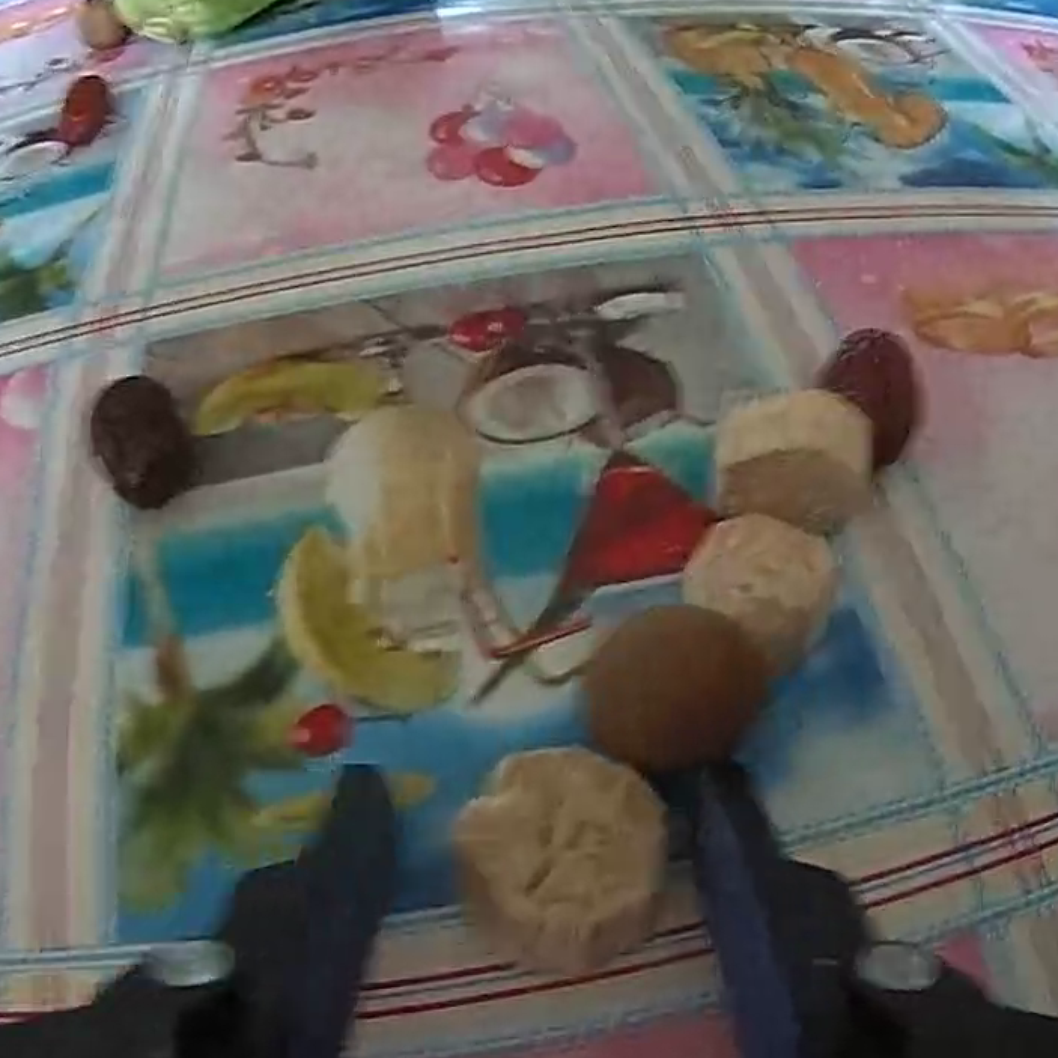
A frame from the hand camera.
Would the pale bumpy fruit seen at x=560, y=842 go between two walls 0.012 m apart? no
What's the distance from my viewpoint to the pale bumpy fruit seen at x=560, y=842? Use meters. about 0.109 m
